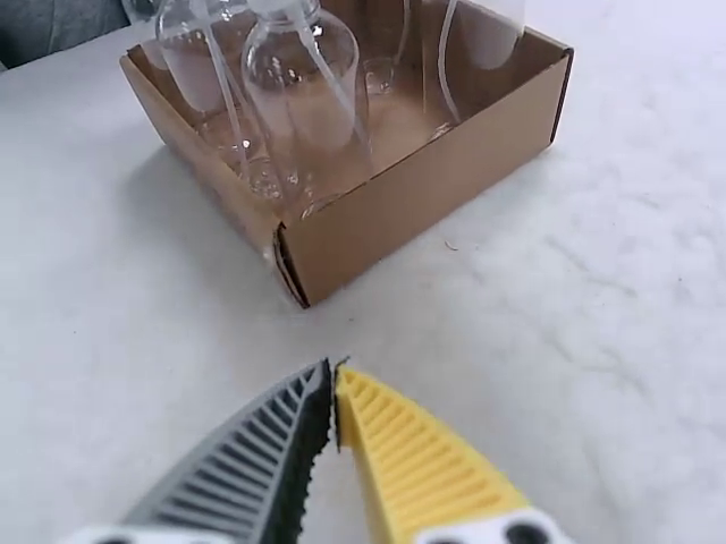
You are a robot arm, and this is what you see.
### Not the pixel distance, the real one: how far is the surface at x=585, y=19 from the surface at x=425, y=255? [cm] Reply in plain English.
Between the surface at x=585, y=19 and the surface at x=425, y=255, the distance is 20.8 centimeters.

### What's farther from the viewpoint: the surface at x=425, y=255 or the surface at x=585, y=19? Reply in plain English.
Of the surface at x=425, y=255 and the surface at x=585, y=19, the one farther from the camera is the surface at x=585, y=19.

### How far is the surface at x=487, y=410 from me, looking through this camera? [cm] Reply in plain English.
Relative to the camera, the surface at x=487, y=410 sits at a depth of 18.6 centimeters.

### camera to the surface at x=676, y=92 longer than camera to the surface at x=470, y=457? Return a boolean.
True

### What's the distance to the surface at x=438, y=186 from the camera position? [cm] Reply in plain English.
From the viewpoint of this photo, the surface at x=438, y=186 is 21.9 centimeters away.

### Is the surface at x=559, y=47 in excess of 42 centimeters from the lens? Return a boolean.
False

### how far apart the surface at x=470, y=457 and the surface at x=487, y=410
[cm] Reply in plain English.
Measured in 3D, the distance from the surface at x=470, y=457 to the surface at x=487, y=410 is 9.4 centimeters.

